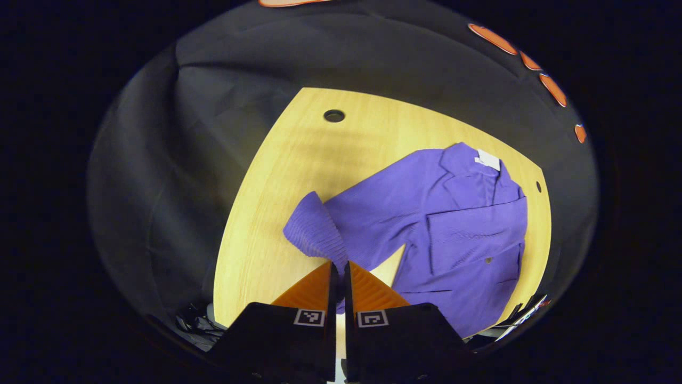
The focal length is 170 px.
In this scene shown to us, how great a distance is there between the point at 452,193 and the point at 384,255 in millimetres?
202

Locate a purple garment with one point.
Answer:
(458,234)

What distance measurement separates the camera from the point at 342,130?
362 mm

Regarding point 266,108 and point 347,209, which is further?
point 266,108

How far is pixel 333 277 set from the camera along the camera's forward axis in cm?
11.6

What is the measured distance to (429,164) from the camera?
327 millimetres

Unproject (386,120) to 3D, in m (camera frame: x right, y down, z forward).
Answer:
(0.114, -0.215, 0.378)

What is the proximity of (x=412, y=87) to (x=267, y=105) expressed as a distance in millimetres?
560

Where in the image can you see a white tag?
(488, 159)

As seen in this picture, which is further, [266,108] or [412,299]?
[266,108]

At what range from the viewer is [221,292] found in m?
0.222

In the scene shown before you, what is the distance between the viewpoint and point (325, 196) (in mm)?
302

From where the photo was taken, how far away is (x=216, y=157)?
69.5 centimetres

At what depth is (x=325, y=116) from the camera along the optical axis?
0.381m

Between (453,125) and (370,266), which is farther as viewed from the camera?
(453,125)

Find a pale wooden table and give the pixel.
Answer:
(299, 160)

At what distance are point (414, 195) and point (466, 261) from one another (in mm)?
191

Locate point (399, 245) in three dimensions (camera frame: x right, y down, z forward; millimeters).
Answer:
(101, 96, 265)

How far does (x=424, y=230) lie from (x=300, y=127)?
0.365 metres

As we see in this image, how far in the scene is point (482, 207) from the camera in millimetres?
287
